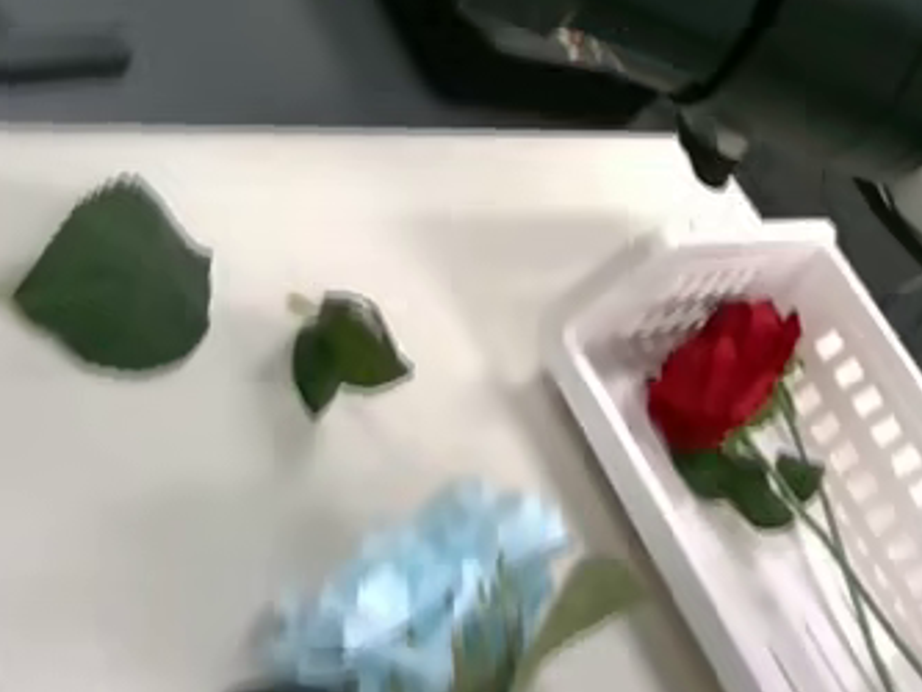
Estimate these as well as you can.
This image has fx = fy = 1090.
(1) Jaw opening for the red rose at (735, 361)?
A. 6.2 cm
B. 1.3 cm
C. 0.6 cm
D. 2.8 cm
Solution: A
(2) For the log: distance between the blue flower at (474, 577) and the red rose at (735, 361)?
A. 28.7 cm
B. 15.1 cm
Solution: A
(3) Pick the farther one: the red rose at (735, 361) or the blue flower at (474, 577).
A. the red rose
B. the blue flower
Solution: A
